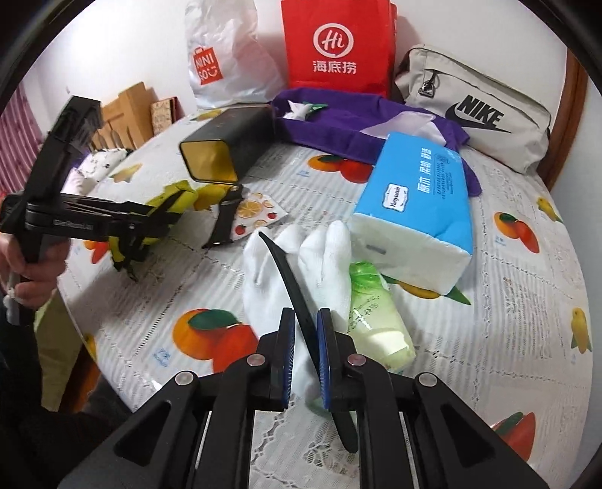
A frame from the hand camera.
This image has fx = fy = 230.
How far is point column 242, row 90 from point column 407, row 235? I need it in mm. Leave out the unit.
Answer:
510
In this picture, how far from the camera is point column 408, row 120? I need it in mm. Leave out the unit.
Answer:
294
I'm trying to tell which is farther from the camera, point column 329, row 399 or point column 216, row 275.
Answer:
point column 216, row 275
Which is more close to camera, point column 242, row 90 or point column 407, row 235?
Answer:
point column 407, row 235
